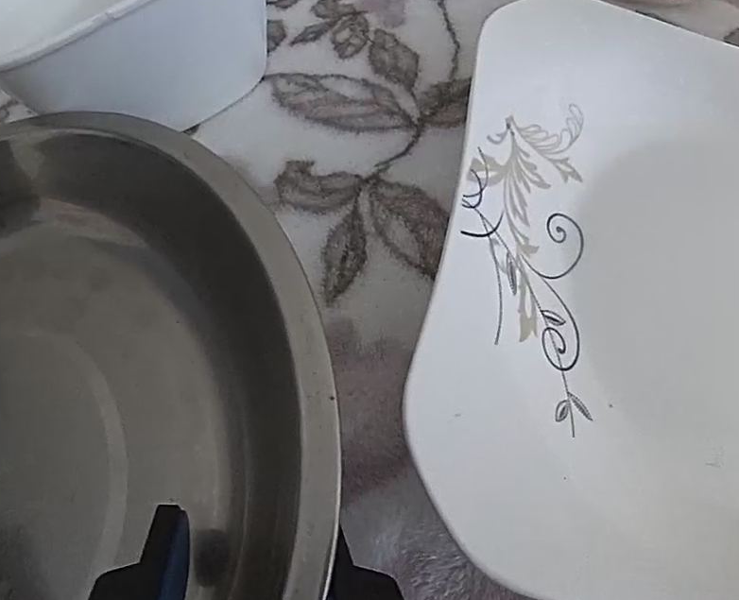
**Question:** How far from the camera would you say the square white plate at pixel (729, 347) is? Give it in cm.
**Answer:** The camera is 12.9 centimetres from the square white plate at pixel (729, 347).

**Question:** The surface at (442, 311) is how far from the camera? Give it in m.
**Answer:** I'd estimate 0.118 metres.

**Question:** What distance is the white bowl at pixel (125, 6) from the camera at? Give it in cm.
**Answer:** Looks like 13.4 centimetres.

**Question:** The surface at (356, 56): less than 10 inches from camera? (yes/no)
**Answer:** Yes.

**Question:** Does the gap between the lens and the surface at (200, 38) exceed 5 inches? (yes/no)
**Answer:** Yes.

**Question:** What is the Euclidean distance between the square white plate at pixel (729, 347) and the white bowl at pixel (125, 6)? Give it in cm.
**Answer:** ~17.9 centimetres

